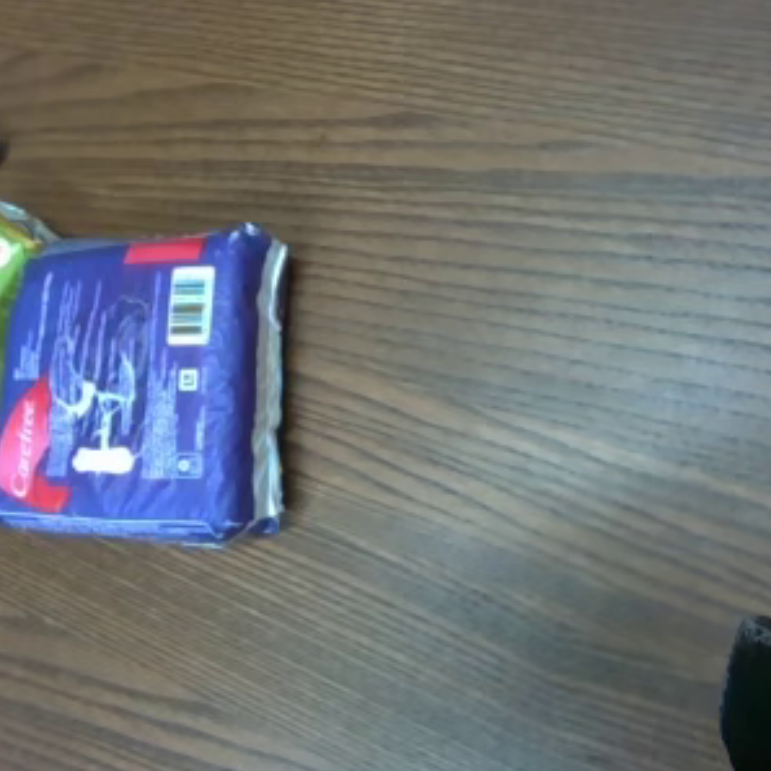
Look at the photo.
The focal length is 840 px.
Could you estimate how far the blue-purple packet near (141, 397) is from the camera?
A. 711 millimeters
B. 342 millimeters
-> B
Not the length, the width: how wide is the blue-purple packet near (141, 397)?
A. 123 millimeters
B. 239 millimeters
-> A
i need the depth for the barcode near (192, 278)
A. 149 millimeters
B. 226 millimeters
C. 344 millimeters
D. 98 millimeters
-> C
